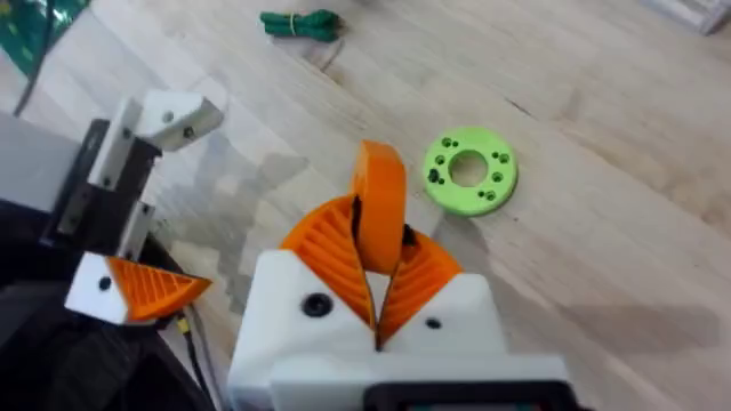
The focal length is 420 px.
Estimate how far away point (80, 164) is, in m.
0.308
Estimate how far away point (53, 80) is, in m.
0.633
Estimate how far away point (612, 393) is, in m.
0.345
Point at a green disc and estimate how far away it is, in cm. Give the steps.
Position in the image: (468, 201)
Edges: (423, 171), (516, 171)
Size in pixels = 516 − 423 = 93 px
Real size ≈ 8.7 cm
Distance from the camera = focal length × real size / size in pixels = 420 × 8.7 / 93 = 39.3 cm
